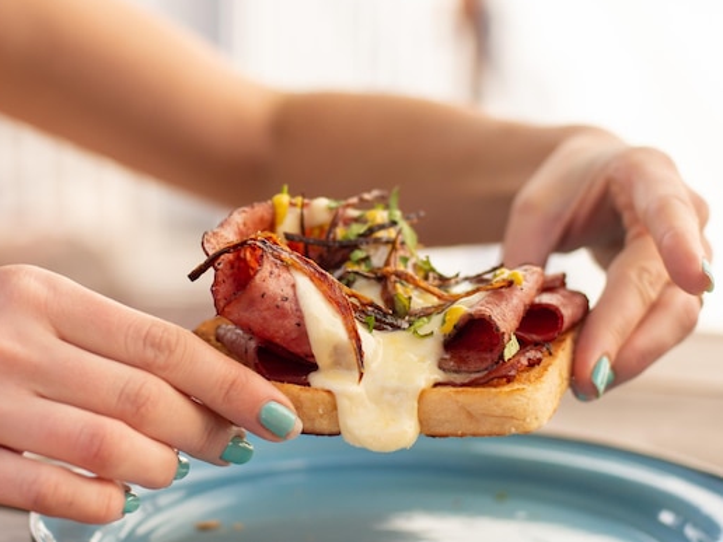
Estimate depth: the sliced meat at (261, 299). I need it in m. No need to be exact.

About 0.51 m

